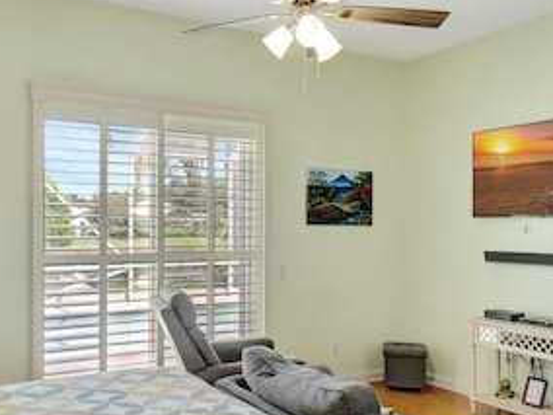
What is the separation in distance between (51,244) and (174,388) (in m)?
1.90

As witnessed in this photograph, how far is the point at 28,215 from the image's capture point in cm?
386

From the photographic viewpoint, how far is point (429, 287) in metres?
5.36

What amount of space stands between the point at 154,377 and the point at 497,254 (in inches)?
124

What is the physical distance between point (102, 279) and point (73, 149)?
94 centimetres

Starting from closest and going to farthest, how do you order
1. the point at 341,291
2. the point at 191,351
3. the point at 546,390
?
the point at 191,351
the point at 546,390
the point at 341,291

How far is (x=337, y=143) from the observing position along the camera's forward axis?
5.24 m

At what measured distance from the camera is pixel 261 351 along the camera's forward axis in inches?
102

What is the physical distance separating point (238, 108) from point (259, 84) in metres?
0.31

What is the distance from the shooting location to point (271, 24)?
454cm

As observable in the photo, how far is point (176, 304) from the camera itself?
11.6ft

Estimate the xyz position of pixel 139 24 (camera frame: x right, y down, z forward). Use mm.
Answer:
(-1021, -1345, 4307)

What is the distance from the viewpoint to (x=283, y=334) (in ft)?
15.9

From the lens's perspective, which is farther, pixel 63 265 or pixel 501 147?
pixel 501 147

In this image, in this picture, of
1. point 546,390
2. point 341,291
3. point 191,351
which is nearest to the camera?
point 191,351

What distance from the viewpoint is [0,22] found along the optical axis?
149 inches

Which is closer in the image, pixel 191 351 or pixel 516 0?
pixel 191 351

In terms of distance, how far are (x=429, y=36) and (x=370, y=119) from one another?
0.88 meters

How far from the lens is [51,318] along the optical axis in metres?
3.90

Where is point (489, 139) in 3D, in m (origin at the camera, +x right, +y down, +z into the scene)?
(1.73, -0.55, 4.86)

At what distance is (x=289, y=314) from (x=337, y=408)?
2922mm

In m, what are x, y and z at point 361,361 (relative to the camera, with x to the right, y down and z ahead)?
(0.76, 1.41, 5.30)

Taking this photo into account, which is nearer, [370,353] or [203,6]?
[203,6]
